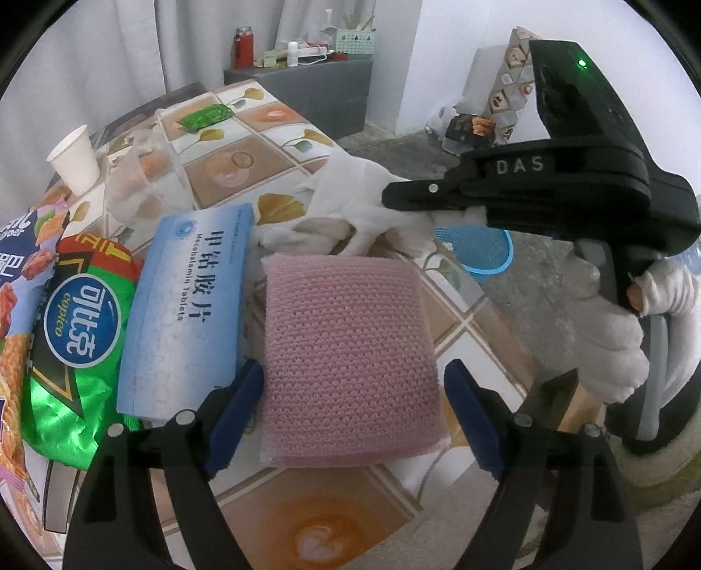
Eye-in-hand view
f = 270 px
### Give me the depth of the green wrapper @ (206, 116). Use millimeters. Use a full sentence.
The green wrapper @ (206, 116) appears at a camera distance of 264 mm.

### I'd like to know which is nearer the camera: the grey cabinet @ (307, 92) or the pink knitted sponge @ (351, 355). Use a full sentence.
In the comparison between the grey cabinet @ (307, 92) and the pink knitted sponge @ (351, 355), the closer to the camera is the pink knitted sponge.

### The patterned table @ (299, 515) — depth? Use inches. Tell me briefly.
The depth of the patterned table @ (299, 515) is 4 in.

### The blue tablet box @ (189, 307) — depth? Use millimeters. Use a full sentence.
From where the picture was taken, the blue tablet box @ (189, 307) is about 119 mm away.

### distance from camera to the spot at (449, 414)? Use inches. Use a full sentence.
The distance from the camera to the spot at (449, 414) is 5 in.

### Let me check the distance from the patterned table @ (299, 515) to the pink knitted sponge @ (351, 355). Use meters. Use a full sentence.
Taking depth into account, the patterned table @ (299, 515) and the pink knitted sponge @ (351, 355) are 0.09 m apart.

